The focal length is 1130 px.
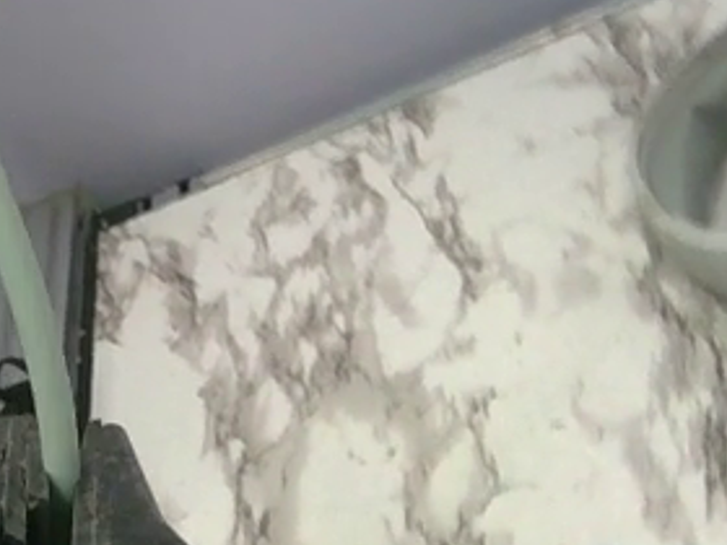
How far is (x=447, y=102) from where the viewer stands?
71.4 centimetres

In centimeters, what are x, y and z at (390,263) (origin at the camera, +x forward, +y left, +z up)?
(63.6, -1.2, 0.5)

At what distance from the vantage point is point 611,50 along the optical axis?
69.0 centimetres

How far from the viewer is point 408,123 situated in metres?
0.716

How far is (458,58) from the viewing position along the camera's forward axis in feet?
2.569

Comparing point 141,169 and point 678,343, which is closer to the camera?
point 678,343

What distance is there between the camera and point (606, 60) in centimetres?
68.6

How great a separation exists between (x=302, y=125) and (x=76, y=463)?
0.692 m

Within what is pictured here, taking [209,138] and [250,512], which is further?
[209,138]

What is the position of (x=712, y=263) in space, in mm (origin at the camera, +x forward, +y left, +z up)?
(510, -140, 3)

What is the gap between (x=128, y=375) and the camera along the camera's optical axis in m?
0.651

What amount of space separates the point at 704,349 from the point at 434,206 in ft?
0.590

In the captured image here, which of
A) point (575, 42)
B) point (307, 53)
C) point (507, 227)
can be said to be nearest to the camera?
point (507, 227)

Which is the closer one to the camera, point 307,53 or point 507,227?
point 507,227

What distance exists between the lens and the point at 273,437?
57.7cm

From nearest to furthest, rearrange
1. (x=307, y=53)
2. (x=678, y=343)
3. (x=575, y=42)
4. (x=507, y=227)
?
(x=678, y=343), (x=507, y=227), (x=575, y=42), (x=307, y=53)

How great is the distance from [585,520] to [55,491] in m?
0.402

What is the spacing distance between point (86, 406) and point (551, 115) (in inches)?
12.26

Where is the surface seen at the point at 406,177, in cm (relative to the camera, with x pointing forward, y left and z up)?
(68.0, -2.1, 5.5)

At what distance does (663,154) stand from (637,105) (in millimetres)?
96

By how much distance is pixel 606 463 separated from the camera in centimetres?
50.2

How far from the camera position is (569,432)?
1.699ft

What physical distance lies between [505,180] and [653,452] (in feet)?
0.650
